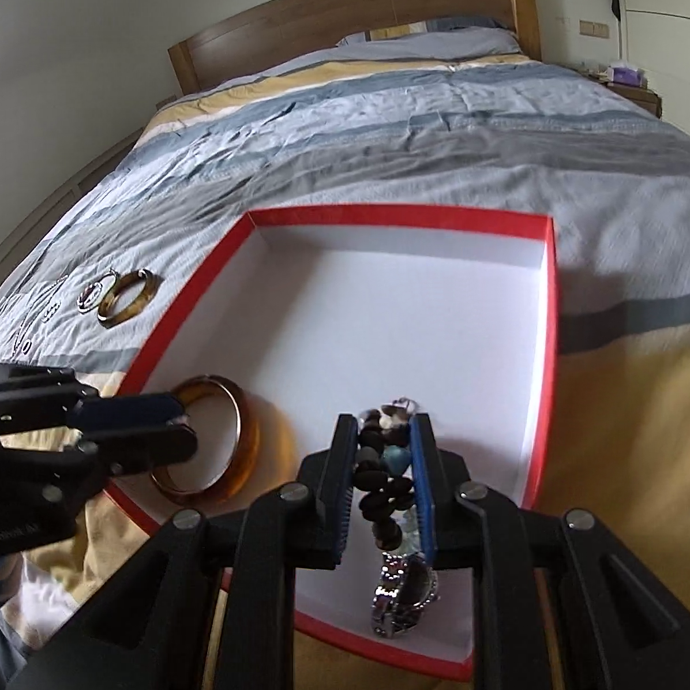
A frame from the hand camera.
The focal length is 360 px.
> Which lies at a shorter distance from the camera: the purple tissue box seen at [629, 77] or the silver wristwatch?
the silver wristwatch
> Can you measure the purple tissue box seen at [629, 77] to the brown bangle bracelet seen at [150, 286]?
approx. 74.1 inches
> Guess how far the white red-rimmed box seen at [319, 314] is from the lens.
approx. 8.3 inches
